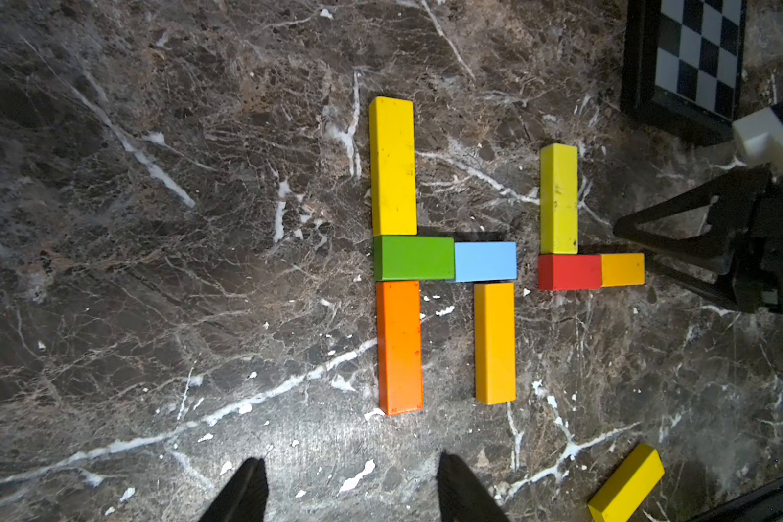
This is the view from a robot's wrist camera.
Check whether the width of the long yellow block seen at 559,155 is under 2 cm.
(A) Yes
(B) No
B
Check whether the width of the green block seen at 409,258 is under 1 cm.
(A) Yes
(B) No
B
Can you tell how far the blue block seen at 487,262 is from the camera?
(A) 26 cm
(B) 18 cm
(C) 12 cm
(D) 38 cm
A
Which lies at a shorter distance from the camera: the green block seen at 409,258 or the long yellow block seen at 559,155?
(A) the long yellow block
(B) the green block
B
